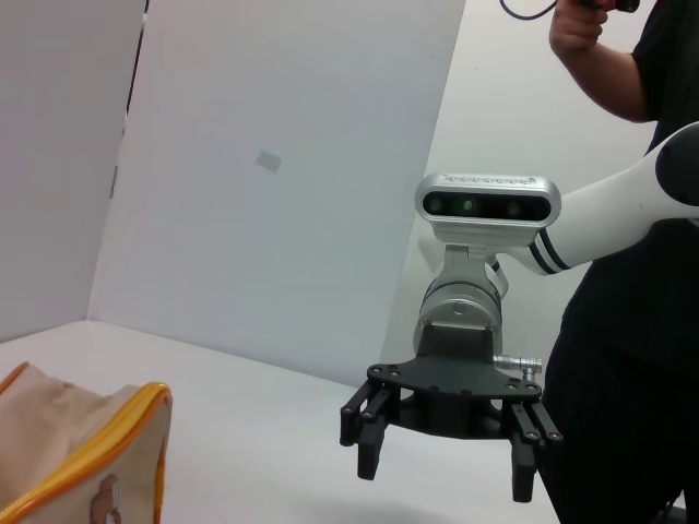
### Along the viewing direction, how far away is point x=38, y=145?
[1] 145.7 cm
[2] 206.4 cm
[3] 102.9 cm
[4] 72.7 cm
[4]

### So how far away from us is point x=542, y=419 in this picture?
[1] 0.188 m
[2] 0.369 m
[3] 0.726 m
[2]

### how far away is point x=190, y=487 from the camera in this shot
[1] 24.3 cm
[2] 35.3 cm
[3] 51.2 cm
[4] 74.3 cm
[3]

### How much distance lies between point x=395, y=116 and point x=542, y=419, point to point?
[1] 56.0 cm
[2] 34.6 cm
[1]

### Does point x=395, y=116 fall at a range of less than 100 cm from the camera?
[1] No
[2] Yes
[2]

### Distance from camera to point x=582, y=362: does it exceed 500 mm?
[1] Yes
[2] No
[1]

